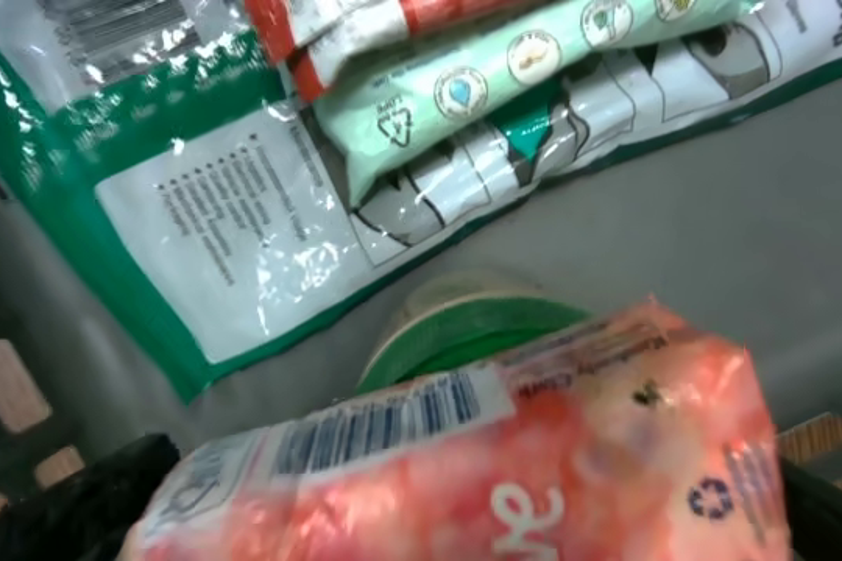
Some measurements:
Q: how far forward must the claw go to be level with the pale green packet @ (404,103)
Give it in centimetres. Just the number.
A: 5.8
